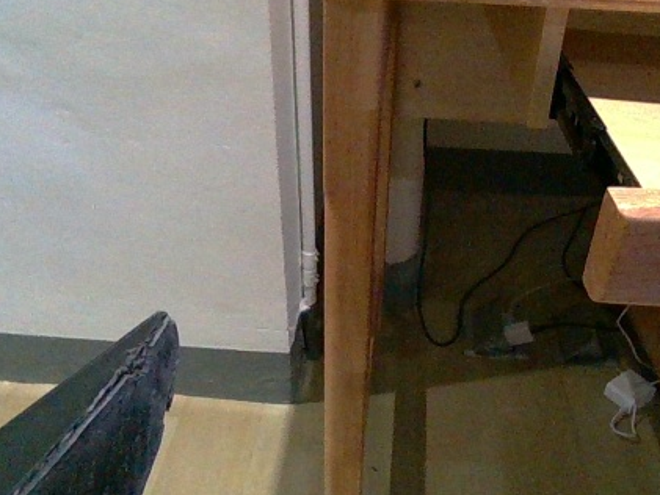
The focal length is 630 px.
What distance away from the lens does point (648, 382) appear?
102.6 cm

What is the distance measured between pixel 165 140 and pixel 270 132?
0.14 meters

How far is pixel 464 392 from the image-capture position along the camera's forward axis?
3.478ft

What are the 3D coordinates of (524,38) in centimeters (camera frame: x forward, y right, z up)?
(39.9, 12.9, 13.8)

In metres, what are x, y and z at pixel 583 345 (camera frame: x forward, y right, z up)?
(1.140, 0.470, -0.181)

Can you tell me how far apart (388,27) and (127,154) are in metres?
0.52

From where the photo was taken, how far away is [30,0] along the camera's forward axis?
0.71 m

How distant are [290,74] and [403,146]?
1.057ft

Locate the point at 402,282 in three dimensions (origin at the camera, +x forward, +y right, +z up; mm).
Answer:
(1203, 139, -67)

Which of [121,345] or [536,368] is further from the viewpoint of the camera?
[536,368]

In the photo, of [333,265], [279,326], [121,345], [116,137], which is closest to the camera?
[121,345]

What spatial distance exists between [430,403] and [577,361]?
0.950ft

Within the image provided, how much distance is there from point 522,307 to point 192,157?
741 millimetres

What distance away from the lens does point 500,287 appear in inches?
50.71

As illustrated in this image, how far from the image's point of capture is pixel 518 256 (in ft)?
4.53

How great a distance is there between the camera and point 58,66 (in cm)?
75.1

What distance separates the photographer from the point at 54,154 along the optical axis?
32.46 inches

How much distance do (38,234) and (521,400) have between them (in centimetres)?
79.2

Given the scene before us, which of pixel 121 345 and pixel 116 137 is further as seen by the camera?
pixel 116 137

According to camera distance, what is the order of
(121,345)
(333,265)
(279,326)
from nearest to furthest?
(121,345) < (333,265) < (279,326)

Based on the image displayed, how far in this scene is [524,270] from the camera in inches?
52.63

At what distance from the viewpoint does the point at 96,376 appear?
0.08m

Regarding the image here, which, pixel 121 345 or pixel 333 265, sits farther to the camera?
pixel 333 265
